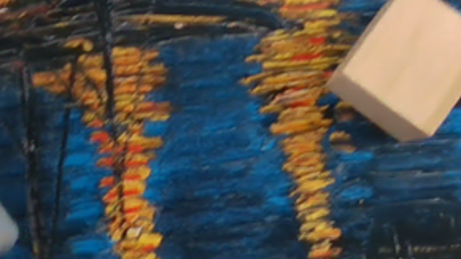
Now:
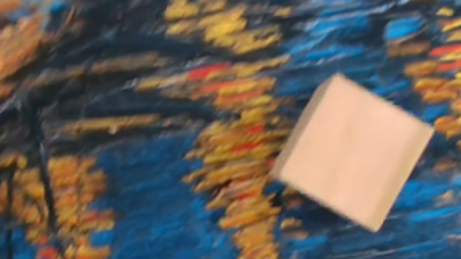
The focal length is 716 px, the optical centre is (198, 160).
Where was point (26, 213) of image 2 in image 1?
[85, 96]
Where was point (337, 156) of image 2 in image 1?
[400, 59]
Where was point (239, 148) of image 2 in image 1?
[298, 57]
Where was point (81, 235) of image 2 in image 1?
[136, 124]
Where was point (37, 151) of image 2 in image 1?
[103, 37]
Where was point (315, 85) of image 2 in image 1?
[382, 2]
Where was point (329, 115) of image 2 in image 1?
[399, 18]
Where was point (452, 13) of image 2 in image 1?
out of view
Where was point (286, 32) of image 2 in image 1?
out of view
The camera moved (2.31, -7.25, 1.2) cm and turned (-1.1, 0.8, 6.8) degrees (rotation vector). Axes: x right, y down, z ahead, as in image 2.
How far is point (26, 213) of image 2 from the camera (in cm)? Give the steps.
Match in image 1: (85, 96)
Lens distortion: small
Without the rotation = (85, 96) rotated by (1.1, -0.8, -6.8) degrees = (67, 96)
Parallax in y = 96 - 213 = -117 px
Pixels from centre = 96 - 160 = -64 px
Depth = (focal length * move down - pixels from centre * move ahead) / parallax = (716 * (-7.25) - (-64) * 1.2) / (-117) = (-5191 - (-76.8)) / (-117) = -5114.2 / (-117) = 43.7 cm
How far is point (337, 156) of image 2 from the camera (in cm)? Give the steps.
Match in image 1: (400, 59)
Lens distortion: small
Without the rotation = (400, 59) rotated by (1.1, -0.8, -6.8) degrees = (376, 23)
Parallax in y = 23 - 156 = -133 px
Pixels from centre = 23 - 160 = -137 px
Depth = (focal length * move down - pixels from centre * move ahead) / parallax = (716 * (-7.25) - (-137) * 1.2) / (-133) = (-5191 - (-164.4)) / (-133) = -5026.6 / (-133) = 37.8 cm
